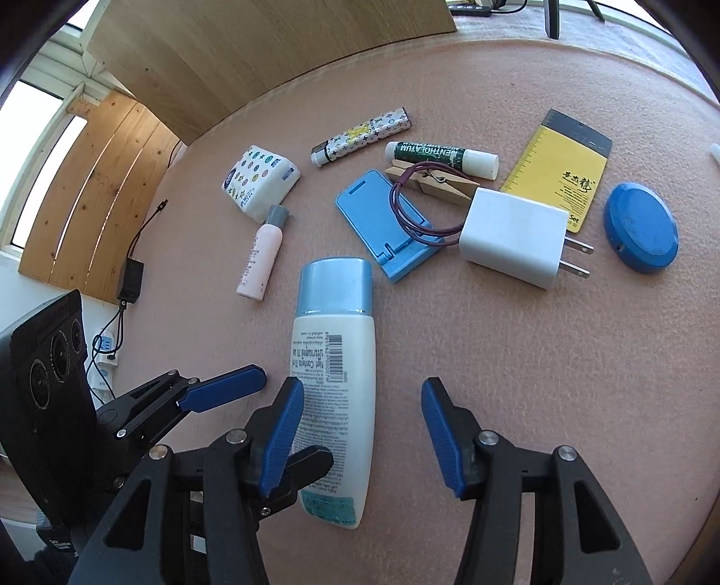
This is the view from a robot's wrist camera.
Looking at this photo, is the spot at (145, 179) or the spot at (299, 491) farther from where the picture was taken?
When the spot at (145, 179) and the spot at (299, 491) are compared by camera distance, the farther is the spot at (145, 179).
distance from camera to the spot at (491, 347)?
The spot at (491, 347) appears at a camera distance of 11.8 centimetres.
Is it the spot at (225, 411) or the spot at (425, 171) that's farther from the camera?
Looking at the spot at (225, 411) and the spot at (425, 171), the one further back is the spot at (225, 411).
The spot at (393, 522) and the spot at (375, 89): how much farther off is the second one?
Subtracting the depth of the spot at (393, 522) from that of the spot at (375, 89) gives 7.7 centimetres.
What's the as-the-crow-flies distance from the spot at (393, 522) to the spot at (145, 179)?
Measured in 3D, the distance from the spot at (393, 522) to the spot at (145, 179) is 69.9 centimetres.
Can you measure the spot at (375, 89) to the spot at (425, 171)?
Between the spot at (375, 89) and the spot at (425, 171), the distance is 13.9 centimetres.
